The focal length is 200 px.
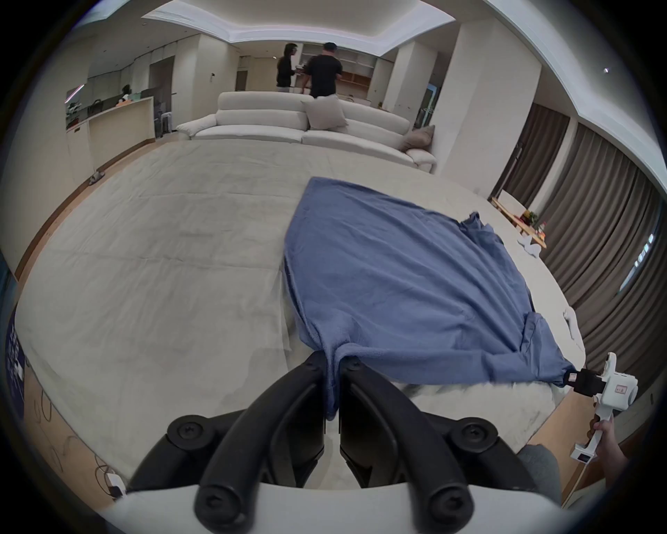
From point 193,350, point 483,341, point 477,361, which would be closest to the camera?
point 193,350

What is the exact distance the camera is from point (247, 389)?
15.7 centimetres

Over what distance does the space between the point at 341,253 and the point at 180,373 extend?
0.269 m

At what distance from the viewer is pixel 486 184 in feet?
5.494

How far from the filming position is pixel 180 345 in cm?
16.3

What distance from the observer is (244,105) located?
161.5 cm

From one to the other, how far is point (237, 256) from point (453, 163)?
6.852 feet

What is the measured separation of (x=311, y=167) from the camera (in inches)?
22.46

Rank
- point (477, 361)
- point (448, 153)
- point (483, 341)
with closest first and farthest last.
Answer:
1. point (477, 361)
2. point (483, 341)
3. point (448, 153)

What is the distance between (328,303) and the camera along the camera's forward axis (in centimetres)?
23.8

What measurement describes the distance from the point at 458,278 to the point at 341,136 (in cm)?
195.3

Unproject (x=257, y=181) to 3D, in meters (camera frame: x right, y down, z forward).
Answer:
(-0.189, -0.213, 0.435)

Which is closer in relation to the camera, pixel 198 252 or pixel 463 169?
pixel 198 252

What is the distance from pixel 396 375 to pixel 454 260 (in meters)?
0.280

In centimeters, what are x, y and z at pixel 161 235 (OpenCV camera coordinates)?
(-30.3, -5.7, 25.6)

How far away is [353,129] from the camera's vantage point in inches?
73.90

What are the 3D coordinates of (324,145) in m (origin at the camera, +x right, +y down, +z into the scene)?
(-0.082, -1.147, 1.619)

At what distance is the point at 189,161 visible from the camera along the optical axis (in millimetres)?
490

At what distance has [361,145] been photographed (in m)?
1.632

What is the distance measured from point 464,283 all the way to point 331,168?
0.523 m

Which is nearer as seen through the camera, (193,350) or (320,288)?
(193,350)

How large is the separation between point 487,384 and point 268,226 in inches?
16.59

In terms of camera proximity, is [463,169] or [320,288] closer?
[320,288]
